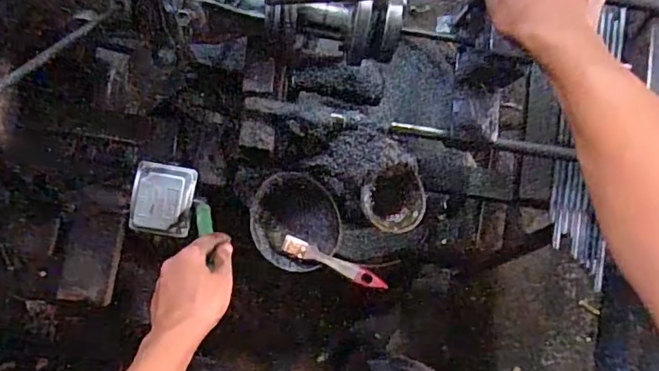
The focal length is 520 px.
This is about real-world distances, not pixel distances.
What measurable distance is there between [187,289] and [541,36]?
0.372 meters

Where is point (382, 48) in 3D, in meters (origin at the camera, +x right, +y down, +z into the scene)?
(0.059, -0.151, 0.570)

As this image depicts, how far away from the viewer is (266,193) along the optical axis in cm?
66.2

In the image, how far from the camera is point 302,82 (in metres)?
0.710

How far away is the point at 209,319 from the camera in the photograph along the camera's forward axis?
0.478 metres

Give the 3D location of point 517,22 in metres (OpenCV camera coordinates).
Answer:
(0.147, -0.128, 0.403)

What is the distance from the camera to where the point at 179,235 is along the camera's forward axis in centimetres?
65.2

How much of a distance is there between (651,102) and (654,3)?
1.515ft

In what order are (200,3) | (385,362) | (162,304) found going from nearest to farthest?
(162,304) → (200,3) → (385,362)

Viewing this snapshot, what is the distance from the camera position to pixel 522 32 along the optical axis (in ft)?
1.317

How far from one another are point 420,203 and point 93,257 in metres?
0.759

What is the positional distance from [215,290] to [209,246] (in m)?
0.057

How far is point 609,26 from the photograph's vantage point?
722 millimetres

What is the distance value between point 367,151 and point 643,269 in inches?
14.61

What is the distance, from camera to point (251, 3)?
546 mm

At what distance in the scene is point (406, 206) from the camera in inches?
26.20

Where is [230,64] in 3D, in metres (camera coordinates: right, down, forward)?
(-0.114, -0.139, 0.594)

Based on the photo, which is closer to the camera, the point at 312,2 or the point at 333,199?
the point at 312,2

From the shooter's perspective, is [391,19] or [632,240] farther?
[391,19]

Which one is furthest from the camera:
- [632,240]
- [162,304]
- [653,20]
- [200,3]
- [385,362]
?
[653,20]

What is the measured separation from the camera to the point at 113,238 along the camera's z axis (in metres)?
1.095

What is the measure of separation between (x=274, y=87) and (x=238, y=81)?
4.3cm

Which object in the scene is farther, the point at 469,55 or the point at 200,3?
the point at 469,55
